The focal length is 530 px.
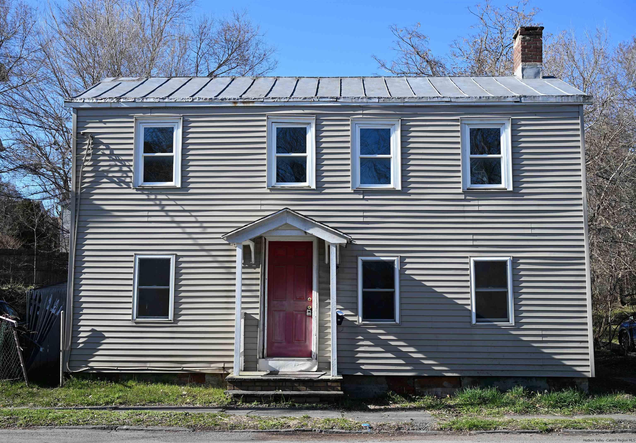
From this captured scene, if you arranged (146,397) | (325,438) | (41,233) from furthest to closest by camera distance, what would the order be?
(41,233)
(146,397)
(325,438)

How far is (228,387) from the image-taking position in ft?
31.6

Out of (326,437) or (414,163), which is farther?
(414,163)

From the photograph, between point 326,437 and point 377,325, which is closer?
point 326,437

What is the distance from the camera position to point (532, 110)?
1091 cm

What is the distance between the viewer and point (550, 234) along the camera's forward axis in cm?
1066

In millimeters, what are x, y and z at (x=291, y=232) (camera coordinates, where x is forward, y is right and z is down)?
(10359, -522, 213)

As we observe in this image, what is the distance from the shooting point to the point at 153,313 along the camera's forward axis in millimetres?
10750

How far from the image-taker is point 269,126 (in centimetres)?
1105

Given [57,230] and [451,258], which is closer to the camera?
[451,258]

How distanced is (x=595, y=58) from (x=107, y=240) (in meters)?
18.2

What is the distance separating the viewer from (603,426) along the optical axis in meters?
8.27

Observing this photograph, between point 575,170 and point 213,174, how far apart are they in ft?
24.4

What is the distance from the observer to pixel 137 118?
1115 centimetres

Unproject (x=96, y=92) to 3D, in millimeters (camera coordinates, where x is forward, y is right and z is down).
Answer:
(11578, -4849, -2823)

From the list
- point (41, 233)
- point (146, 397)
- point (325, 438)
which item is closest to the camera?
point (325, 438)

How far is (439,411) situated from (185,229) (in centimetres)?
603

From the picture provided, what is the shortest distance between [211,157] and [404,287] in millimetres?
4790

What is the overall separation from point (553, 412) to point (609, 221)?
8.82 meters

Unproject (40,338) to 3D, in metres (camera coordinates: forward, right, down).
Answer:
(11.72, -6.17, 2.59)

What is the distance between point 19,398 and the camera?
952cm

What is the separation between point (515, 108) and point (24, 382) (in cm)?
1142

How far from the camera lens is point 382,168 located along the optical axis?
11000 mm
